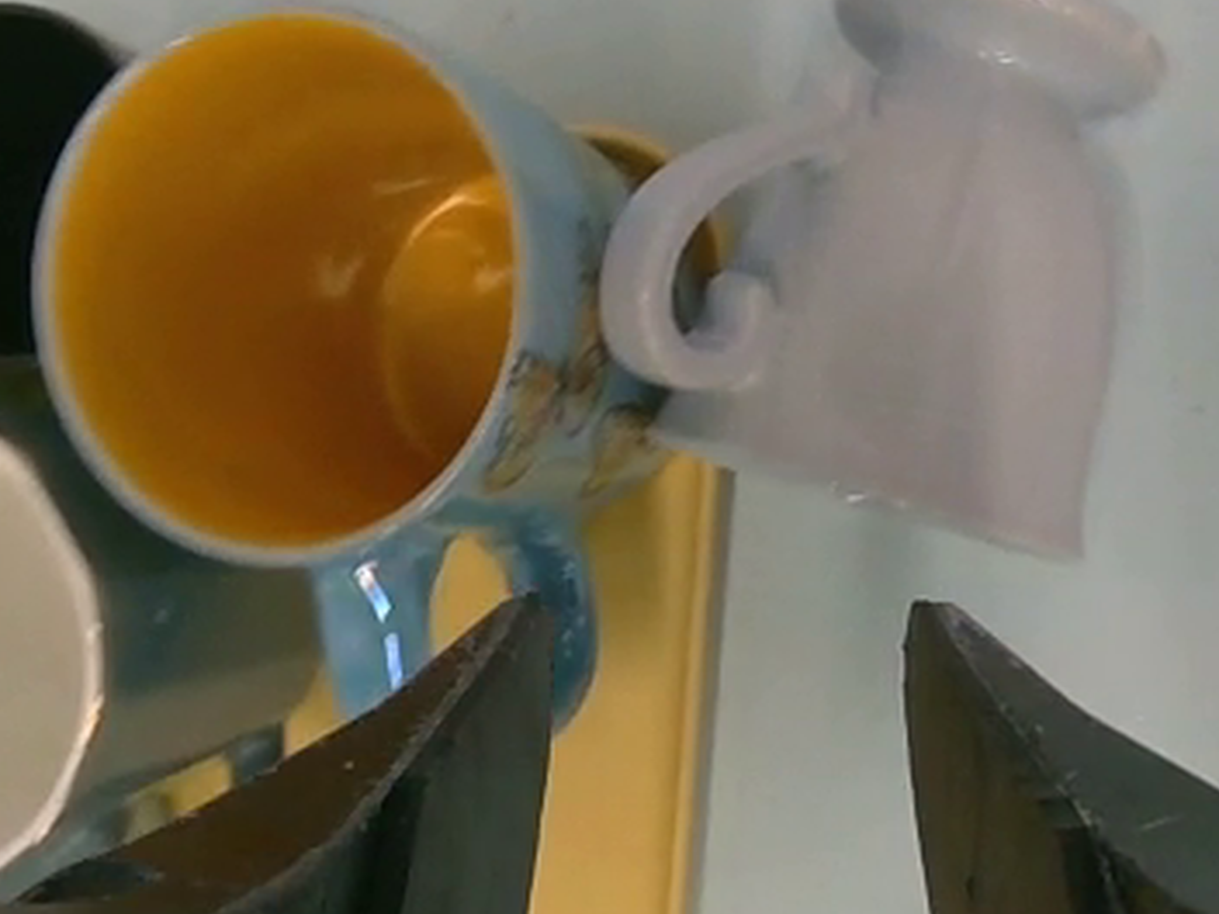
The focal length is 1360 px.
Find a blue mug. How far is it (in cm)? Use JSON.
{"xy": [323, 247], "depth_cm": 27.0}
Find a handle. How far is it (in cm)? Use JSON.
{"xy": [715, 358], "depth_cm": 22.0}
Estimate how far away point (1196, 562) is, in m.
0.287
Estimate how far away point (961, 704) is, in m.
0.113
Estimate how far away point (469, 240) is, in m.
0.307
